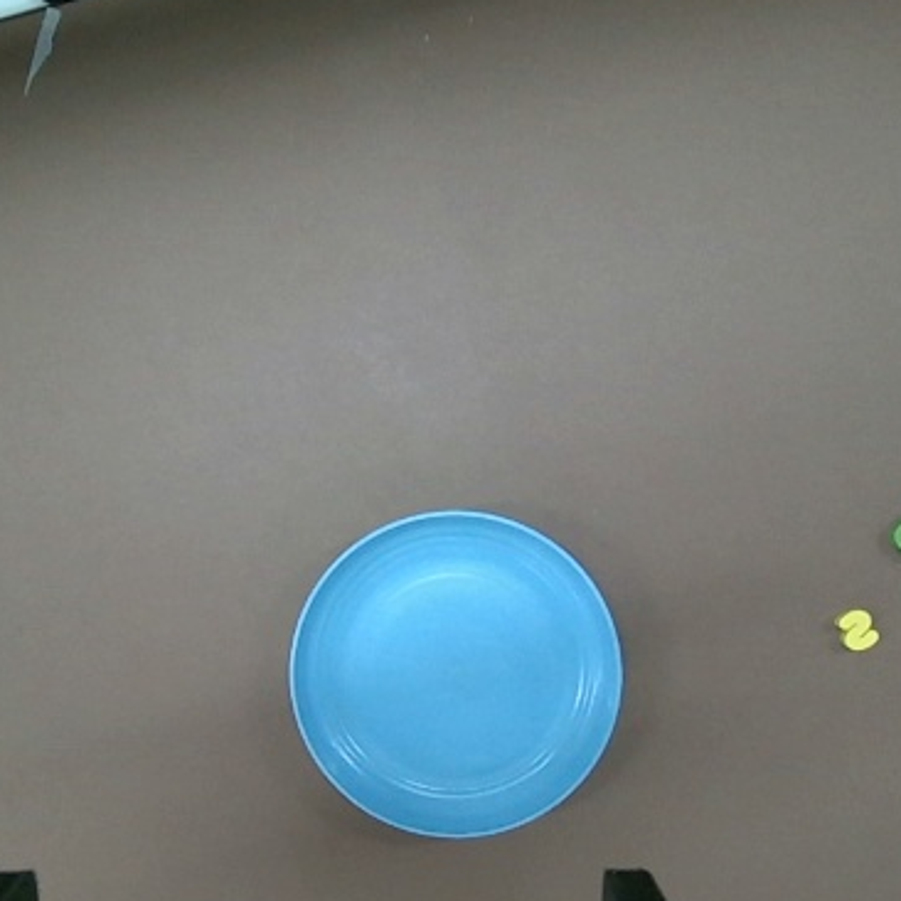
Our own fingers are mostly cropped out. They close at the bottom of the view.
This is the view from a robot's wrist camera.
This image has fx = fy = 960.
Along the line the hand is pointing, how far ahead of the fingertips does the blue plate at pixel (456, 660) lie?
around 0.420 m
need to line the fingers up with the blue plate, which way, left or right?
right
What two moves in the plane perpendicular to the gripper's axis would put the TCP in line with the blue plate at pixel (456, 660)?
right: 0.054 m / down: 0.055 m
